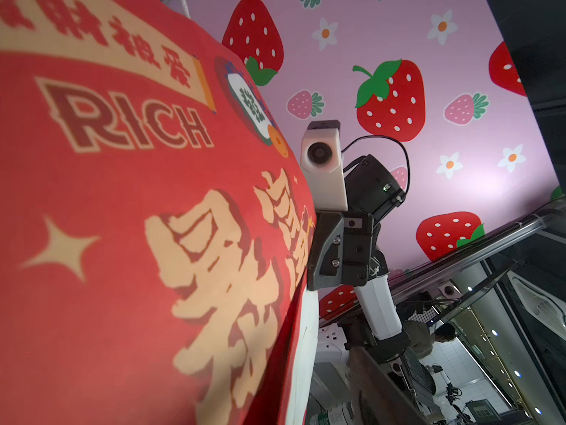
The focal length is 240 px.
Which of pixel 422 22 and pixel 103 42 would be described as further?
pixel 422 22

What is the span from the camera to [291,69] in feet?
2.013

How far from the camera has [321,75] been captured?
23.91 inches

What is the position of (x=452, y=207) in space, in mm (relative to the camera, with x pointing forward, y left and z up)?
(639, -445, 12)

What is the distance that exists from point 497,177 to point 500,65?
236 millimetres

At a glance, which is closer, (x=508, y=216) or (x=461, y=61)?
(x=461, y=61)

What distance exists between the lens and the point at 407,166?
610 mm

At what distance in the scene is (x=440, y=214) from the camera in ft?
2.124

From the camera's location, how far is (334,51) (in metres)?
0.592

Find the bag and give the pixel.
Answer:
(92,220)

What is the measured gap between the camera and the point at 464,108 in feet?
1.902

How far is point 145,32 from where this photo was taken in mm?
77

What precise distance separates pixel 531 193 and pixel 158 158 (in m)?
0.850

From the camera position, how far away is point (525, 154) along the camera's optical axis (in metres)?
0.587

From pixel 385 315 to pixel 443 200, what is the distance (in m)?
0.375

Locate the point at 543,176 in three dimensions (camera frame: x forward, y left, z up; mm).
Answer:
(595, -631, 80)

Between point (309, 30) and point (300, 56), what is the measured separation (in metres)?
0.054

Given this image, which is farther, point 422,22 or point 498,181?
point 498,181
